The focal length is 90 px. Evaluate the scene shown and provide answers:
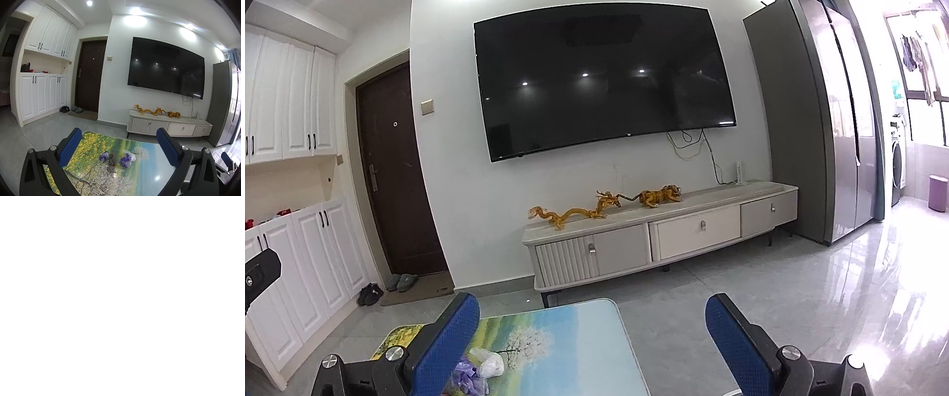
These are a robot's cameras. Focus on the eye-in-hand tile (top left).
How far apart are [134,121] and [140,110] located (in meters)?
0.269

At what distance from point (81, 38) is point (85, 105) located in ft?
6.268

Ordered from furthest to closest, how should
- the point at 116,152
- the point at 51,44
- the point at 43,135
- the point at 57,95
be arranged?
the point at 57,95 → the point at 51,44 → the point at 43,135 → the point at 116,152

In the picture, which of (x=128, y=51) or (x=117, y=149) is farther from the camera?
(x=128, y=51)

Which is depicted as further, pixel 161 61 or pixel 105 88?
pixel 105 88

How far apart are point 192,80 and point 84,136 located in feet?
6.095

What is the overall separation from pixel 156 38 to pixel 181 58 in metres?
0.605

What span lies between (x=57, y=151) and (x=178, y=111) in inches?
73.39

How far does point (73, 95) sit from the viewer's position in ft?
7.843

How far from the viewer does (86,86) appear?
2369 mm

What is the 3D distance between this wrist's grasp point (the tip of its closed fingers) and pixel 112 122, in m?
1.653

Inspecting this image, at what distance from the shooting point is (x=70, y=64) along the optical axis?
2112 mm

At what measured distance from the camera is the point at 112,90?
5.369 ft

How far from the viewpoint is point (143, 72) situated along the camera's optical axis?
142.4 cm

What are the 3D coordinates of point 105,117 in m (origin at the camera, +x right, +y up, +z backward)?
(-0.262, -0.310, -1.755)

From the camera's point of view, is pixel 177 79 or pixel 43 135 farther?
pixel 177 79

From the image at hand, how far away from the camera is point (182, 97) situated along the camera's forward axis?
1449 millimetres

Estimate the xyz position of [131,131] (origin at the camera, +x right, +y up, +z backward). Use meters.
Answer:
(0.196, -0.461, -1.380)

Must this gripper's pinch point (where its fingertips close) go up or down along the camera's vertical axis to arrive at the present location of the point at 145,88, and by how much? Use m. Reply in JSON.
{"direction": "up", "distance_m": 0.266}

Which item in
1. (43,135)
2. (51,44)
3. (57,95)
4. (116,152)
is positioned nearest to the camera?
(116,152)

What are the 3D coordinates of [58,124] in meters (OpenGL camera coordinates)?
(-1.166, -0.435, -1.456)

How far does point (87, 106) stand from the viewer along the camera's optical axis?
244.2 centimetres

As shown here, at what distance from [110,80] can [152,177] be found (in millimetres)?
1532

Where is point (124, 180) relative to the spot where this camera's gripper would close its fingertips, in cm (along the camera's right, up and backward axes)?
(2.0, -29.0, -14.6)

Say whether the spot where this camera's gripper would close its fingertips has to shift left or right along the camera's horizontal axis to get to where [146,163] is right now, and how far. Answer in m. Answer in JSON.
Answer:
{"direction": "right", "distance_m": 0.139}

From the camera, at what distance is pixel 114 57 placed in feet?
5.051

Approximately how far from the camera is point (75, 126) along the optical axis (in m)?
1.560
